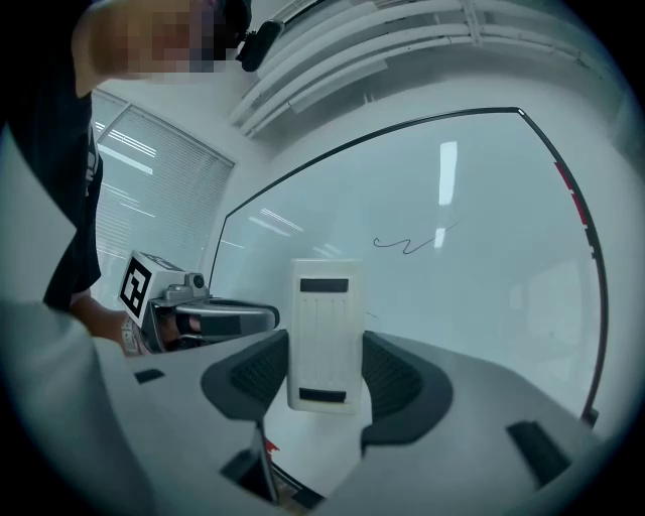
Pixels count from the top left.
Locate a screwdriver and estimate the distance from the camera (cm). I can't answer that: there isn't a screwdriver in the photo.
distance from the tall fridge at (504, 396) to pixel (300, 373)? The camera can't see the tall fridge from here.
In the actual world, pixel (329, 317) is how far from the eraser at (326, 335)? 1.3 cm.
